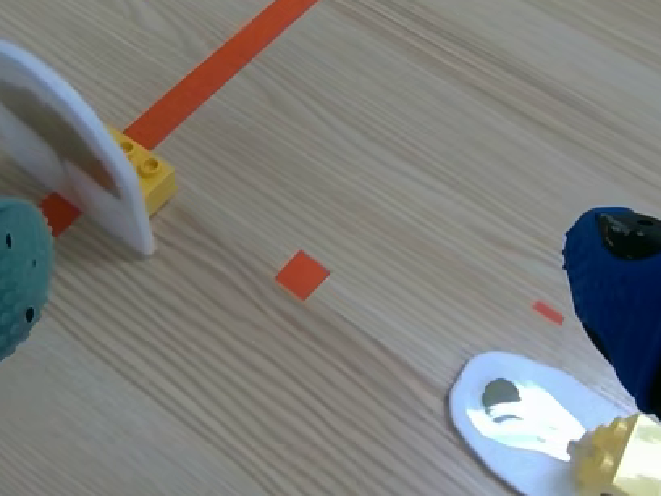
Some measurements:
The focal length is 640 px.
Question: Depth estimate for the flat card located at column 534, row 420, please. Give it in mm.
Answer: 281 mm.

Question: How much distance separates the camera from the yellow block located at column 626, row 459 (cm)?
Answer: 24.2 cm.

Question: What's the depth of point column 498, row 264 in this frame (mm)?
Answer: 317 mm.

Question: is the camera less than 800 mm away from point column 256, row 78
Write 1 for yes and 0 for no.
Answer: 1

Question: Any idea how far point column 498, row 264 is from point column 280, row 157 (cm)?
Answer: 12.6 cm.

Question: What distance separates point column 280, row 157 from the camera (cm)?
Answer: 33.6 cm.

